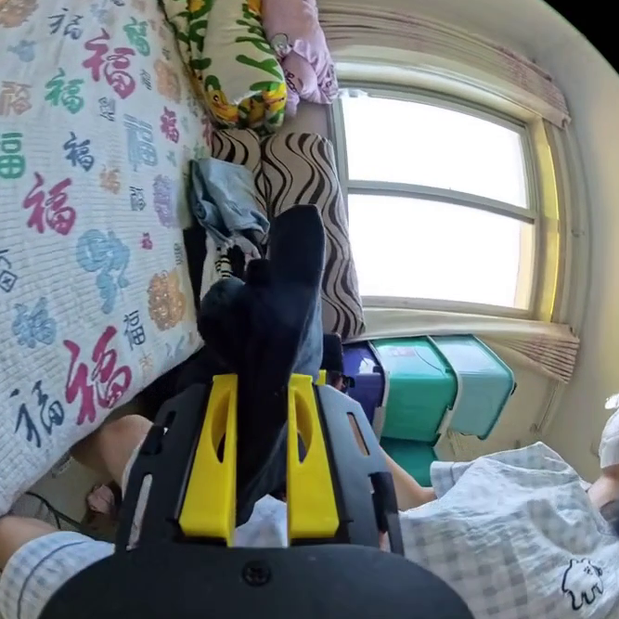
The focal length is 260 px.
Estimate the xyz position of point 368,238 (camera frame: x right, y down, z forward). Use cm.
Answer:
(36.3, -43.6, 157.1)

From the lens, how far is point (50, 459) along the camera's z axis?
0.216m

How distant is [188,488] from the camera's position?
0.182ft

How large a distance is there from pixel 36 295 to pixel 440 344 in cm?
135.6

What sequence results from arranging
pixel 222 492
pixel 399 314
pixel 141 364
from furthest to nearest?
pixel 399 314
pixel 141 364
pixel 222 492

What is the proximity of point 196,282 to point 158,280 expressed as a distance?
197 mm

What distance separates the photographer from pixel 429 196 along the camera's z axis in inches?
58.19

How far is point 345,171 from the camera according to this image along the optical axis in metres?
1.416

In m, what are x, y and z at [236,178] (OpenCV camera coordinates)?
(-0.240, -0.481, 0.870)

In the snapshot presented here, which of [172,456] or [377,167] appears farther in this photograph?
[377,167]

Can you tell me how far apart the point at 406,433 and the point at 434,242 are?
1.164 meters

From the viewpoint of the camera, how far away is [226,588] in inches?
1.14

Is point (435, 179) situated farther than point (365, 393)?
Yes

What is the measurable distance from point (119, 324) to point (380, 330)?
1098 mm

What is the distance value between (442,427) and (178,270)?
1088 millimetres

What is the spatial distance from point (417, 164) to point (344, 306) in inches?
42.10

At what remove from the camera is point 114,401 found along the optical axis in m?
0.385

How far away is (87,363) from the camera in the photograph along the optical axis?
0.333 metres

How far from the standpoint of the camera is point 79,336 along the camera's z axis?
0.322 metres

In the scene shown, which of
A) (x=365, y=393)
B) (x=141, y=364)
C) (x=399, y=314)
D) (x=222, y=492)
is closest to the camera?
(x=222, y=492)

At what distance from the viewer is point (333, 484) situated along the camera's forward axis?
0.064 m

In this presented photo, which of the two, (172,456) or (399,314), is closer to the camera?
(172,456)

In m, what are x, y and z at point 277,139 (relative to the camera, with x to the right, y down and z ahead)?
(-0.108, -0.748, 1.029)
